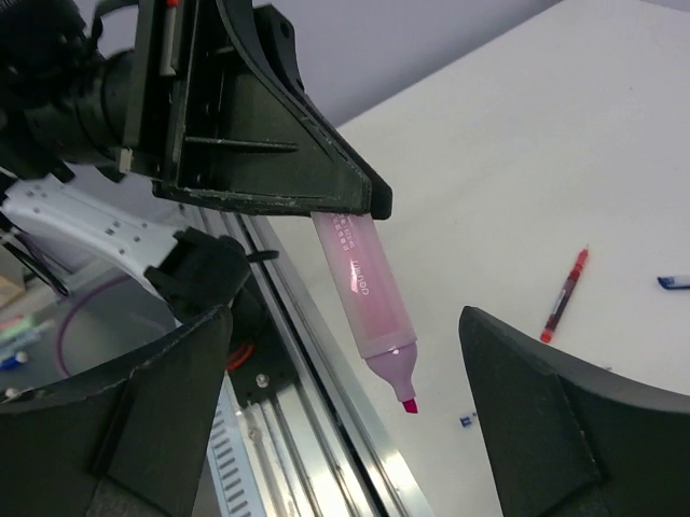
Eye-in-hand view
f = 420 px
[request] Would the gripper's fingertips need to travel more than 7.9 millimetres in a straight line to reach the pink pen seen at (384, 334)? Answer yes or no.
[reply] yes
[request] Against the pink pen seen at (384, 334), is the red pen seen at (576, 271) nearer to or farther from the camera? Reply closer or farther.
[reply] farther
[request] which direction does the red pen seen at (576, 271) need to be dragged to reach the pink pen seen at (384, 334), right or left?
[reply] left
